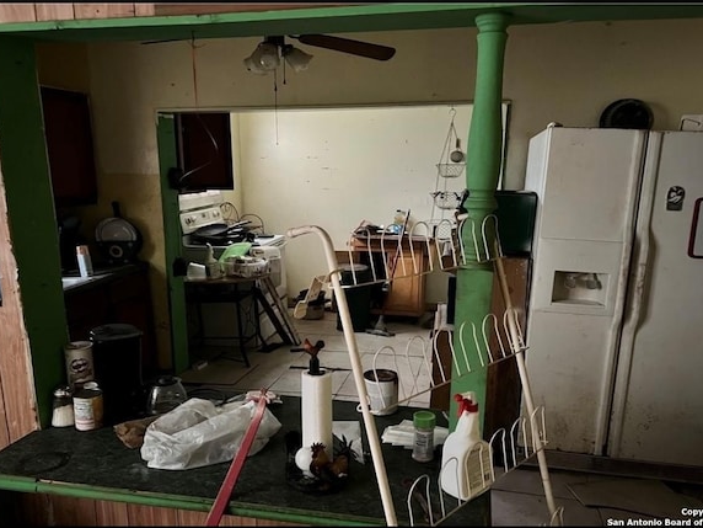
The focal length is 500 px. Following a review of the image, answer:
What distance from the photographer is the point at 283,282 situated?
5.23 metres

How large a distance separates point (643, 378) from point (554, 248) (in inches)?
32.3

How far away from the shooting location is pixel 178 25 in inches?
55.7

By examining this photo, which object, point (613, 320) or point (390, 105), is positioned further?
point (390, 105)

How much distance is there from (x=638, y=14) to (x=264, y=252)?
145 inches

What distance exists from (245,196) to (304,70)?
3001mm

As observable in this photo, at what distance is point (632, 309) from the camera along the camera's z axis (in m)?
2.50

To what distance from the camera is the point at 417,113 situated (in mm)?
5350

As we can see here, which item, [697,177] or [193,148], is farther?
[193,148]

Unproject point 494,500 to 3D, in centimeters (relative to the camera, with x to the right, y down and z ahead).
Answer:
(72, 118, 250)

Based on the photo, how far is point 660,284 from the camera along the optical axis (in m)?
2.47

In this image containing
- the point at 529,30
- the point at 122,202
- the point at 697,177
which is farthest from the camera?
the point at 122,202

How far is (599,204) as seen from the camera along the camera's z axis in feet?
8.07

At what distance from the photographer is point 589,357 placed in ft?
8.50

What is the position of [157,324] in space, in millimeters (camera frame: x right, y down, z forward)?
(-1474, 459, 3831)

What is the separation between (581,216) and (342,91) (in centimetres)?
165

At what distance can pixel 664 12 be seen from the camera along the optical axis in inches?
51.7

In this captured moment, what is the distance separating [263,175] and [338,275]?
4.95 meters

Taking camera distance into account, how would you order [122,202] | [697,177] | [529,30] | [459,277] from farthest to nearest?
[122,202] > [529,30] > [697,177] > [459,277]

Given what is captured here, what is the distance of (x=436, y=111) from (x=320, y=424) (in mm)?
4519

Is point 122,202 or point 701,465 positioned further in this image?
point 122,202

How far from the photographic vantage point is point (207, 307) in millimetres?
4449

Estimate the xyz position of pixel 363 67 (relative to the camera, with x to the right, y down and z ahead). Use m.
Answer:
(0.07, -1.23, 3.13)
